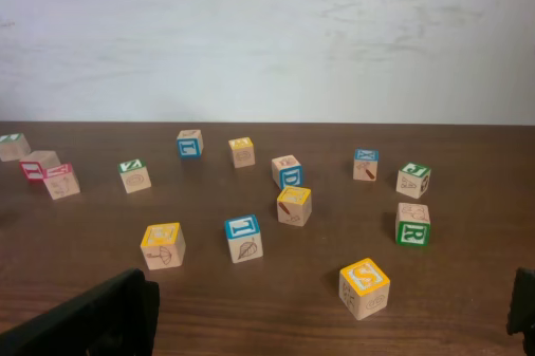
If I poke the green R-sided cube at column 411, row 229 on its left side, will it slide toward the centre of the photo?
no
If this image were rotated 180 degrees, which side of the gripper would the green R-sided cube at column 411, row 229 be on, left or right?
left
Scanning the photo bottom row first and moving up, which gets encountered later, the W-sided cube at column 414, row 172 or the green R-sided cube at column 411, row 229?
the W-sided cube
